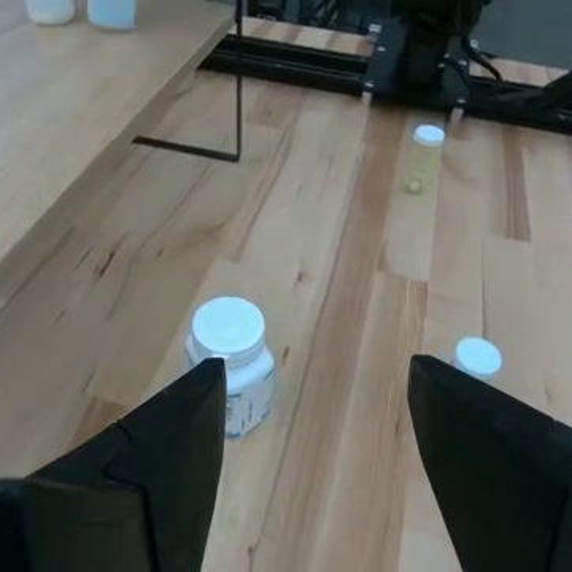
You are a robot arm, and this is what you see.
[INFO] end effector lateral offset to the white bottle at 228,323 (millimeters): left: 33
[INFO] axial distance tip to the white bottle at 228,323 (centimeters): 16
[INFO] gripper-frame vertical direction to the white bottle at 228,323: down
